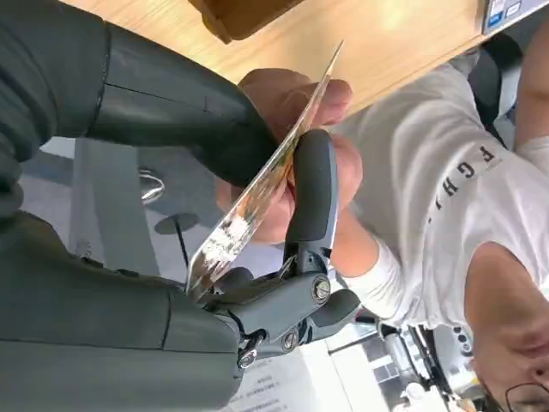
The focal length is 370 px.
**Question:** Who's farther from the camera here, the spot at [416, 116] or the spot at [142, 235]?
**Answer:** The spot at [142, 235] is the farther one.

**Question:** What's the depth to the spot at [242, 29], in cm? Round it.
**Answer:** Estimated at 19 centimetres.

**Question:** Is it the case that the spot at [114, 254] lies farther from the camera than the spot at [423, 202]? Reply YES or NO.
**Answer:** YES.

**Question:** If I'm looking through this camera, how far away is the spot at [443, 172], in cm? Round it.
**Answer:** The camera is 62 centimetres from the spot at [443, 172].

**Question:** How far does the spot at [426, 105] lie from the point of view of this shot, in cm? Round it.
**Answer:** Approximately 67 centimetres.

